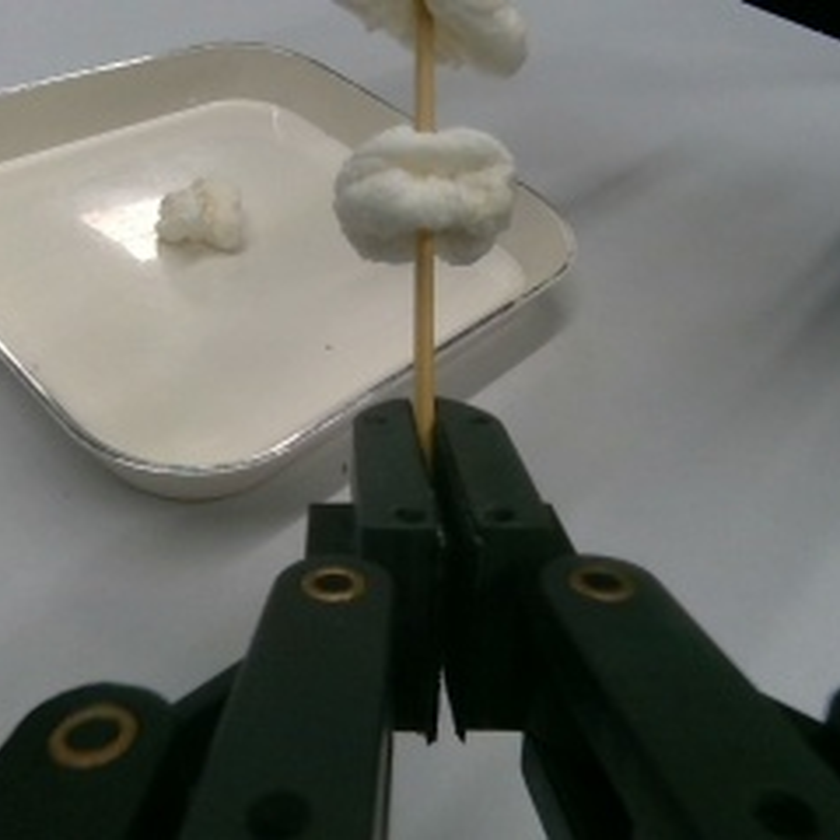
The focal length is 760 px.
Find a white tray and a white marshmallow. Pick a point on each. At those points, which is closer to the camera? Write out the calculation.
White tray: pixel (201, 358), depth ≈ 18.2 cm
White marshmallow: pixel (425, 183), depth ≈ 8.5 cm
Compare the depths: 8.5 < 18.2
Closer: white marshmallow
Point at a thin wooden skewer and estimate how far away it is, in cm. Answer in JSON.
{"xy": [425, 243], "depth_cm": 8.8}
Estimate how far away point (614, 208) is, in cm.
26.2
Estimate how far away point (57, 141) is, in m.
0.232
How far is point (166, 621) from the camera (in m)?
0.139
